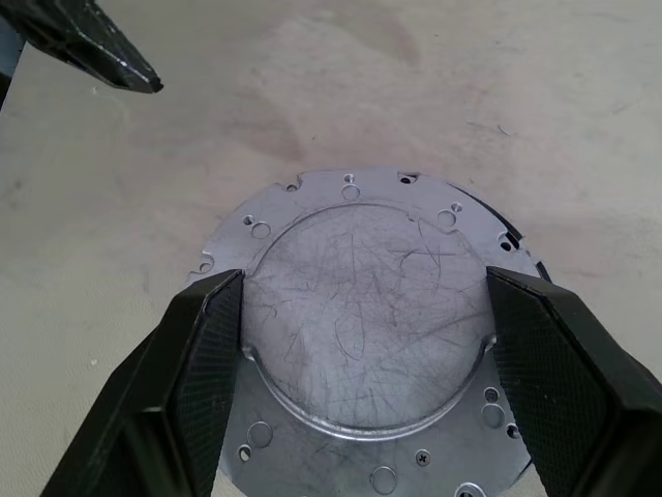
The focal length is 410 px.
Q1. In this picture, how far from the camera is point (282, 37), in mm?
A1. Around 189 millimetres

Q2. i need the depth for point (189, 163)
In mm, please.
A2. Around 164 millimetres

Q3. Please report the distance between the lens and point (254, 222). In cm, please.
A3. Around 11.2 centimetres

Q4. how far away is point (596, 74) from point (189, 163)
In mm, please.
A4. Around 168 millimetres

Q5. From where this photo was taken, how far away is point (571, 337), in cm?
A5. Around 6.6 centimetres

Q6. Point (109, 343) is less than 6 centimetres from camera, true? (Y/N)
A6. N

